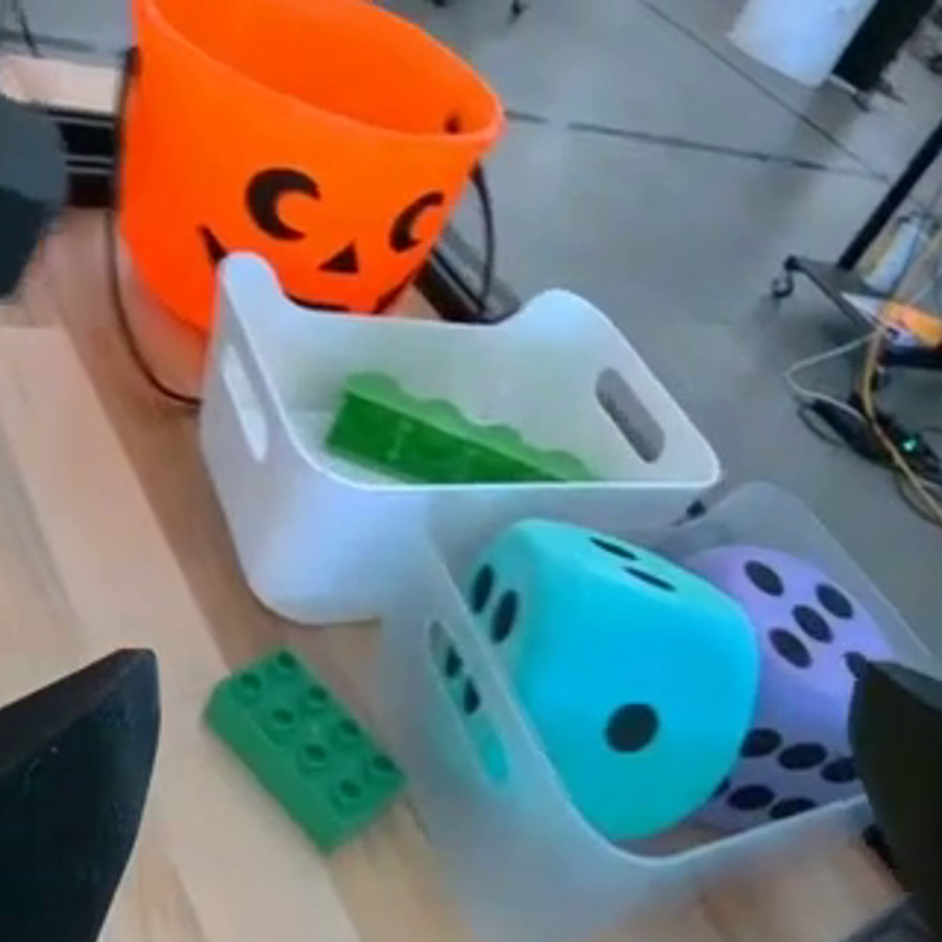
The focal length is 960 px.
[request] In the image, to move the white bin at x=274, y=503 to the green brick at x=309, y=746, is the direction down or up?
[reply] down
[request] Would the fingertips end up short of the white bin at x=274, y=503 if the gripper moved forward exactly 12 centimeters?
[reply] yes
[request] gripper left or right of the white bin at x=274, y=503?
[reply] right
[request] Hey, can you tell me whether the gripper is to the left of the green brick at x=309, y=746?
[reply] no
